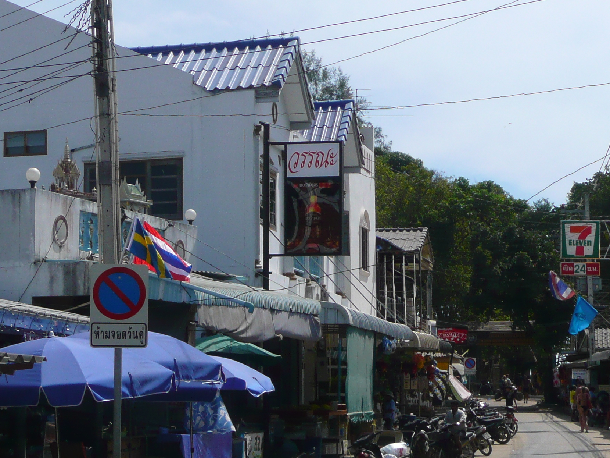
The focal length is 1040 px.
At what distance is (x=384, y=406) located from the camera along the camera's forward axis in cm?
3011

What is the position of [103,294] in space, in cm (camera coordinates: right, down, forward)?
(-176, 57, 896)

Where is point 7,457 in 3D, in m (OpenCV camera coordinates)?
(-3.44, 2.64, 11.78)

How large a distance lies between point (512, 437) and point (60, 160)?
2197cm

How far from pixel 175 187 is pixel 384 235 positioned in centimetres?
2404

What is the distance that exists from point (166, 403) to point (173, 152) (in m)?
8.76

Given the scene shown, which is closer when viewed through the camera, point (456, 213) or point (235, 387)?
point (235, 387)

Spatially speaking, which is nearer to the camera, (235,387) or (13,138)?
(235,387)

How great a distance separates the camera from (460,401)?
4436cm

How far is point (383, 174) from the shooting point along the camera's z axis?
6048 centimetres

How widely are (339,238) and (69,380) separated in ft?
42.2

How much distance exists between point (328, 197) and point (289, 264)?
363 cm

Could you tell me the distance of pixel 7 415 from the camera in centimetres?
1266

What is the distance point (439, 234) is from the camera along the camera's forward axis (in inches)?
2350

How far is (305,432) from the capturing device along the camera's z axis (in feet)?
71.1

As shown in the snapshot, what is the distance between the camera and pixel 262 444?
20.0 metres

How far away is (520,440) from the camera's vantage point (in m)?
35.0

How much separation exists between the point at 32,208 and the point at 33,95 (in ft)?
26.2

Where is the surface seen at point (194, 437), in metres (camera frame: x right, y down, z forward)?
(-1.64, 3.10, 15.29)

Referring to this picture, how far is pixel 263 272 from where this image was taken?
837 inches

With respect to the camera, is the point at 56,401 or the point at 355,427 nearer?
the point at 56,401

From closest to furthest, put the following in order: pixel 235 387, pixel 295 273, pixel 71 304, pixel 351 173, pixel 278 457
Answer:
pixel 235 387 → pixel 71 304 → pixel 278 457 → pixel 295 273 → pixel 351 173

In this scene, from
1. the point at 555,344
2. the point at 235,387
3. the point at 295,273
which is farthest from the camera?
the point at 555,344
